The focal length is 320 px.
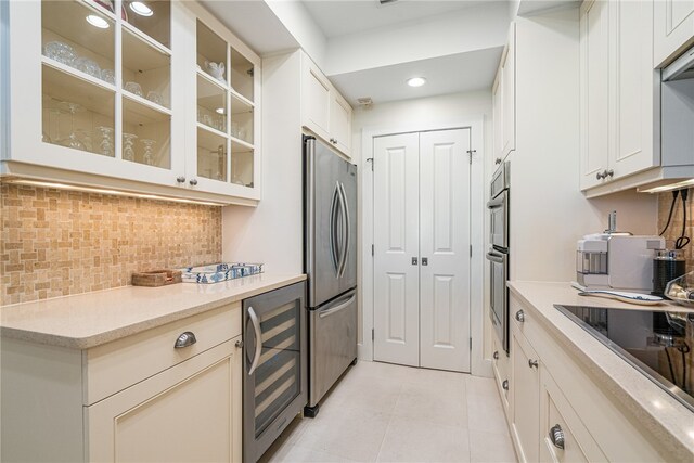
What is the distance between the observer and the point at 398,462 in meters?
1.66

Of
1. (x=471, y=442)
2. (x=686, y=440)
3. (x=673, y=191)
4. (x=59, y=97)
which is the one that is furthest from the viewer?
(x=471, y=442)

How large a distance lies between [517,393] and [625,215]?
1071 mm

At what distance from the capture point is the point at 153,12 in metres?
1.44

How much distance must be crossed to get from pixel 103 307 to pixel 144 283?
43 centimetres

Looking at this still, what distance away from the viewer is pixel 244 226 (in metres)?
2.19

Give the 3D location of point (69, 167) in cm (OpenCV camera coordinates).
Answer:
(-95, -22, 111)

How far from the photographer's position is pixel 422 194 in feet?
9.09

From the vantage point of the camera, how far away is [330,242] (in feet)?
7.45

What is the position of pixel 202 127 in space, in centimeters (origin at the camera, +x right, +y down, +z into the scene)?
(-74, -53, 166)

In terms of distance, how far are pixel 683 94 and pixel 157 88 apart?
2.04 m

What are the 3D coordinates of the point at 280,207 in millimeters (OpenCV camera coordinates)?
(-434, -155, 2109)

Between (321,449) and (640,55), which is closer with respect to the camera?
(640,55)

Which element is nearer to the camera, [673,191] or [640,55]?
[640,55]

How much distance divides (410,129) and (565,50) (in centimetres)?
123

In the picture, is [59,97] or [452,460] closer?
[59,97]

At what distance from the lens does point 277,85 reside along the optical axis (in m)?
2.11

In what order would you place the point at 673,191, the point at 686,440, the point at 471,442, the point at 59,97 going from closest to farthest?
1. the point at 686,440
2. the point at 59,97
3. the point at 673,191
4. the point at 471,442

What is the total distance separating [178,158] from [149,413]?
1057mm

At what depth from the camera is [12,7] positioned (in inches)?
37.9

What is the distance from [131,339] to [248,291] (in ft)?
1.78

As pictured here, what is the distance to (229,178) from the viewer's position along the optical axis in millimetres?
1875

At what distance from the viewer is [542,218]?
1793mm
